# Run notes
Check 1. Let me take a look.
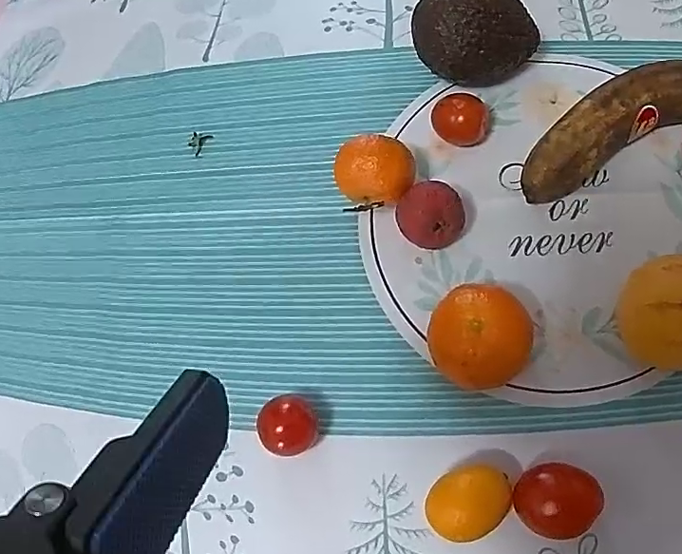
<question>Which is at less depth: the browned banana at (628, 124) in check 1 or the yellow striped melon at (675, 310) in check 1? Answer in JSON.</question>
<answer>{"result": "yellow striped melon"}</answer>
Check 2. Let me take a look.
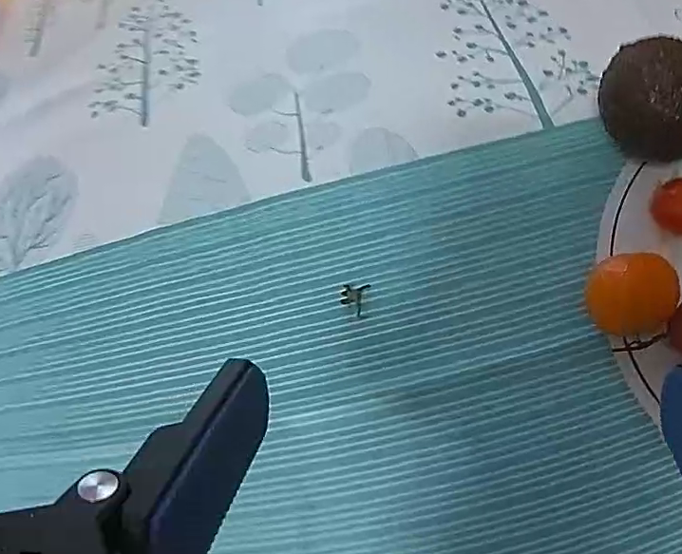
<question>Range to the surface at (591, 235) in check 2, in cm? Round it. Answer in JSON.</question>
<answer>{"result_cm": 25}</answer>
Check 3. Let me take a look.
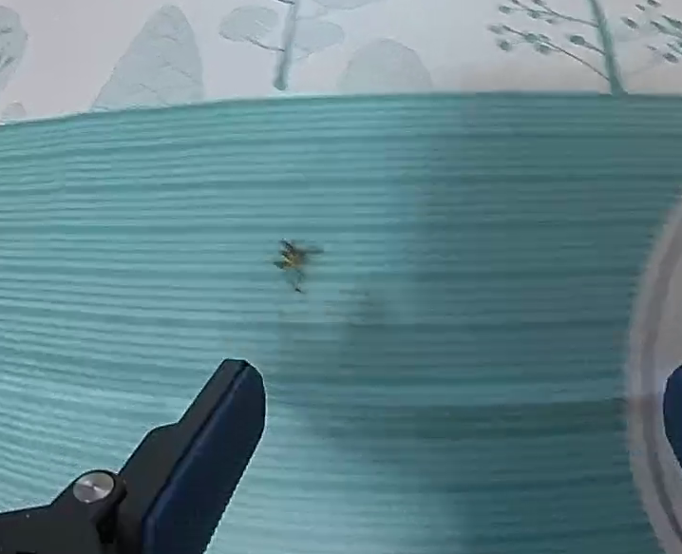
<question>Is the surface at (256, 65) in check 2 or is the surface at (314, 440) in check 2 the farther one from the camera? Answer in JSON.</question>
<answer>{"result": "surface at (256, 65) in check 2"}</answer>
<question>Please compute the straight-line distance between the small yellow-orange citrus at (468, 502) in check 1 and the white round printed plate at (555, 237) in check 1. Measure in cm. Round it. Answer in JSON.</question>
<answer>{"result_cm": 14}</answer>
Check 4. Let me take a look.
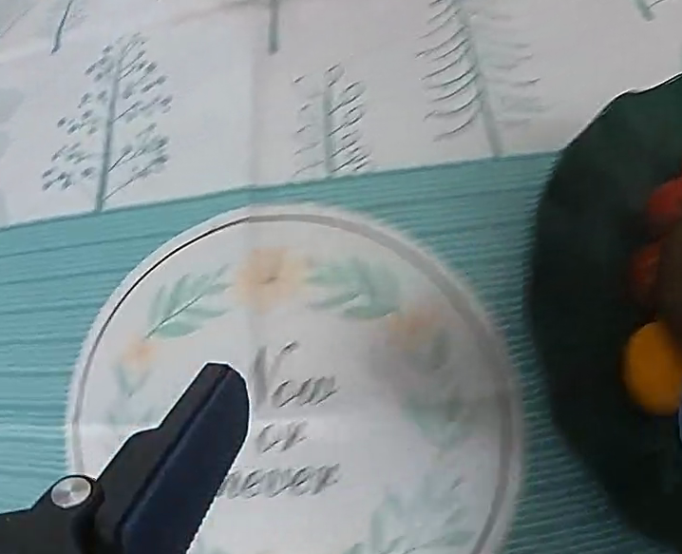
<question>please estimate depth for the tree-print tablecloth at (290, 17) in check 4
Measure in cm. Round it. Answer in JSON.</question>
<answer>{"result_cm": 32}</answer>
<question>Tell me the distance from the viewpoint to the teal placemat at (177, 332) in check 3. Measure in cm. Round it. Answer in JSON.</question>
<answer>{"result_cm": 19}</answer>
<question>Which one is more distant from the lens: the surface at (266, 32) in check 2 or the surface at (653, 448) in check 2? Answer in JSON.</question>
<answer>{"result": "surface at (266, 32) in check 2"}</answer>
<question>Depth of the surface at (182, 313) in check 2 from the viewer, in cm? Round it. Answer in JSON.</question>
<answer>{"result_cm": 29}</answer>
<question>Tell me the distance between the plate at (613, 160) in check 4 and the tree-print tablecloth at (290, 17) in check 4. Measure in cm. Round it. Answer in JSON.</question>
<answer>{"result_cm": 20}</answer>
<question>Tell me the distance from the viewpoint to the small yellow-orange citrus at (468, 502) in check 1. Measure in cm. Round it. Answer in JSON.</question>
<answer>{"result_cm": 22}</answer>
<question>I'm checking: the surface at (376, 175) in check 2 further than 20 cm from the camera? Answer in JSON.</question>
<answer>{"result": true}</answer>
